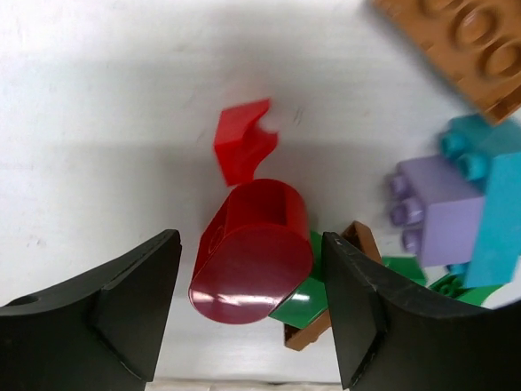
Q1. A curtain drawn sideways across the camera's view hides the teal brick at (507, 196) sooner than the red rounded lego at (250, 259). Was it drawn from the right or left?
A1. right

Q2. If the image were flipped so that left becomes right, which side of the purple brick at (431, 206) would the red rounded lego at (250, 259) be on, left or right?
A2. right

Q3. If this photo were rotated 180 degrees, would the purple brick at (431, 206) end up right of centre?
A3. no

